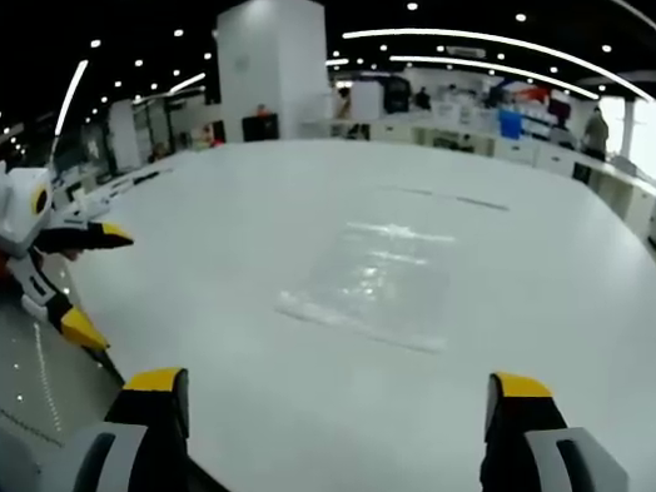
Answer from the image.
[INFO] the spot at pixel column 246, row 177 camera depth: 71.4 cm
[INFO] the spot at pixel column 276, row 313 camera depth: 25.7 cm
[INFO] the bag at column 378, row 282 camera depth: 29.1 cm
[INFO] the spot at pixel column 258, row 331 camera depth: 23.6 cm
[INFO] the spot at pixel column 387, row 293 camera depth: 27.4 cm
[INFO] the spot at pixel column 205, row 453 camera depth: 12.9 cm
